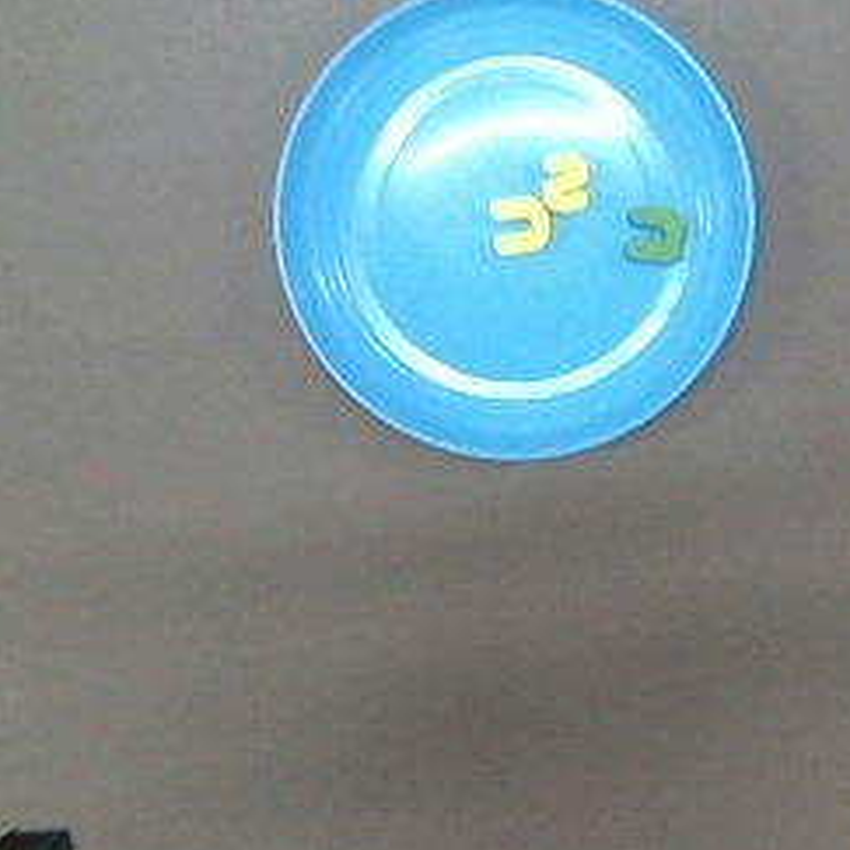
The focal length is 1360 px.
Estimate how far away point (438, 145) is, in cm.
57.3
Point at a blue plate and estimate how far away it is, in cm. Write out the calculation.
Pixel: (512, 176)
Endpoints: (345, 49), (684, 388)
Size in the image = √((684 − 345)² + (388 − 49)²) = 479 px
Actual size ≈ 19.7 cm
Depth = focal length × actual size / size in the image = 1360 × 19.7 / 479 = 55.9 cm
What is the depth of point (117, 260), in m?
0.58
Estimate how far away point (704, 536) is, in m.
0.59
